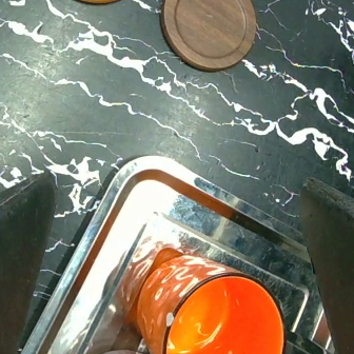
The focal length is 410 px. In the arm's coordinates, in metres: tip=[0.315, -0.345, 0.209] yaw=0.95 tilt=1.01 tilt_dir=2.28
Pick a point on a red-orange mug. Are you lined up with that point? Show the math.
Red-orange mug: pixel (214, 327)
Spot straight below the gripper: (91, 179)
Error right in the picture ≈ 0.098 m
Error up in the picture ≈ -0.118 m
Picture right, in the arm's axes = (cos(yaw), sin(yaw)) = (cos(0.95), sin(0.95)) = (0.582, 0.813)
Picture up, in the arm's axes = (-sin(yaw), cos(yaw)) = (-0.813, 0.582)
Move = error right × picture right + error up × picture up = 0.098 × (0.582, 0.813) + (-0.118) × (-0.813, 0.582) = (0.153, 0.011) m
New position = tip + move = (0.315, -0.345) + (0.153, 0.011) = (0.468, -0.334) m
Length of the move = √(0.153² + 0.011²) = 0.153 m
Lined up (within 0.02 m)? 0.153 ≥ 0.02, so no
